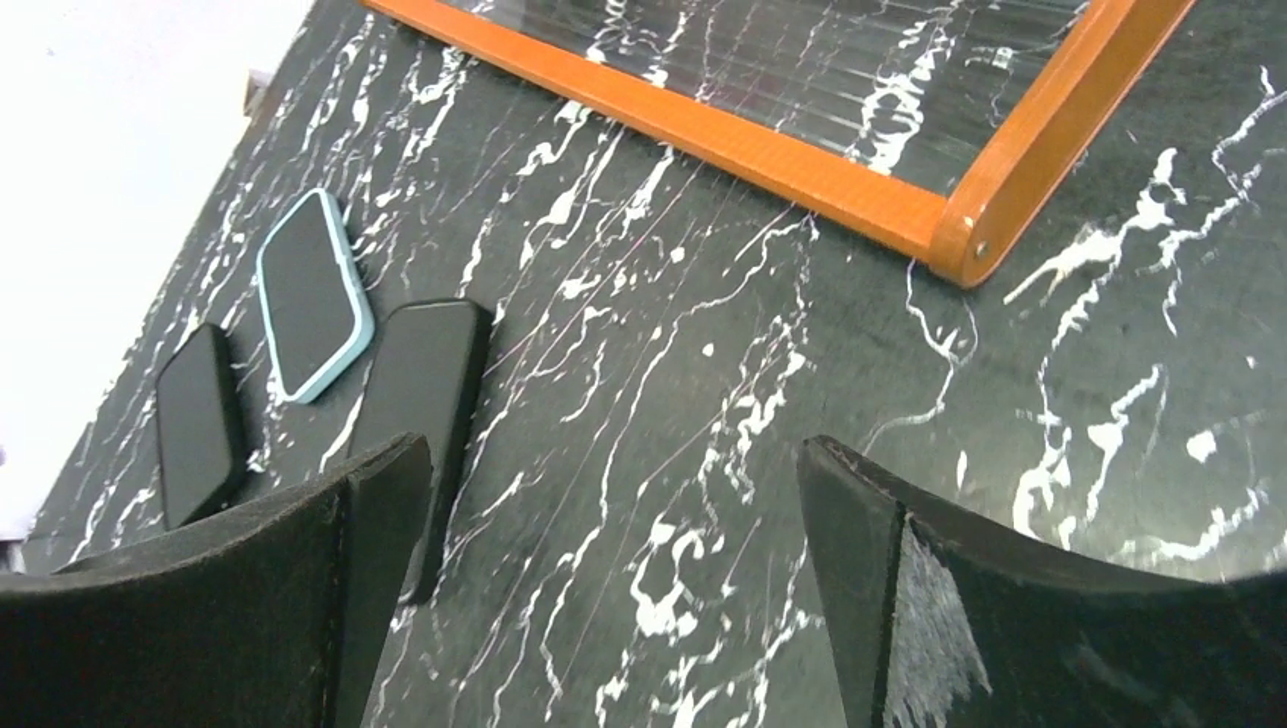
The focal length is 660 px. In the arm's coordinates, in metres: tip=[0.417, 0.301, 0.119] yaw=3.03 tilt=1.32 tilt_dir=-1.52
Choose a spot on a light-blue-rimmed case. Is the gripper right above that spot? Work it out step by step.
Light-blue-rimmed case: at (314, 385)
Going straight down, the gripper lands at: (775, 515)
Offset right in the picture ~ -0.271 m
Offset up in the picture ~ 0.101 m
Picture right, in the arm's axes = (cos(yaw), sin(yaw)) = (cos(3.03), sin(3.03)) = (-0.994, 0.111)
Picture up, in the arm's axes = (-sin(yaw), cos(yaw)) = (-0.111, -0.994)
Move = offset right * picture right + offset up * picture up = -0.271 * (-0.994, 0.111) + 0.101 * (-0.111, -0.994) = (0.258, -0.130) m
New position = tip + move = (0.417, 0.301) + (0.258, -0.130) = (0.675, 0.171) m
Length of the move = sqrt(0.258**2 + (-0.130)**2) = 0.289 m
Lined up (within 0.02 m)? 0.289 >= 0.02, so no
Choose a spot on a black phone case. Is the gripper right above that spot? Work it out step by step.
Black phone case: at (431, 345)
Going straight down, the gripper lands at: (775, 515)
Offset right in the picture ~ -0.169 m
Offset up in the picture ~ 0.103 m
Picture right, in the arm's axes = (cos(yaw), sin(yaw)) = (cos(3.03), sin(3.03)) = (-0.994, 0.111)
Picture up, in the arm's axes = (-sin(yaw), cos(yaw)) = (-0.111, -0.994)
Move = offset right * picture right + offset up * picture up = -0.169 * (-0.994, 0.111) + 0.103 * (-0.111, -0.994) = (0.157, -0.121) m
New position = tip + move = (0.417, 0.301) + (0.157, -0.121) = (0.574, 0.180) m
Length of the move = sqrt(0.157**2 + (-0.121)**2) = 0.198 m
Lined up (within 0.02 m)? 0.198 >= 0.02, so no
